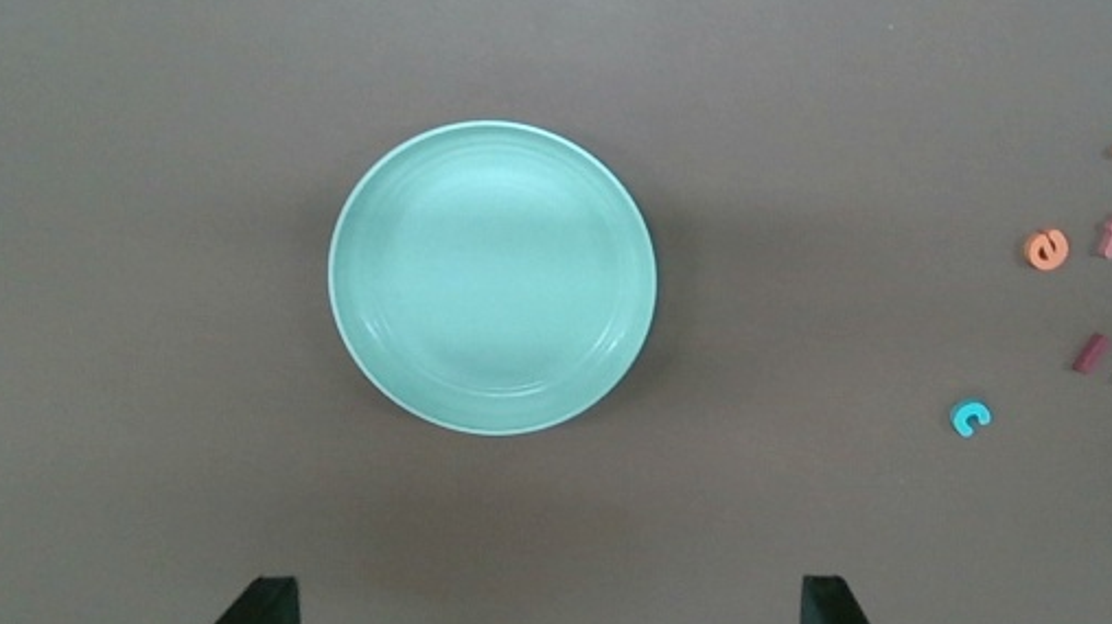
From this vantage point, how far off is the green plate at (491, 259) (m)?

0.531 m

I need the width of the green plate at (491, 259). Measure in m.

0.196 m

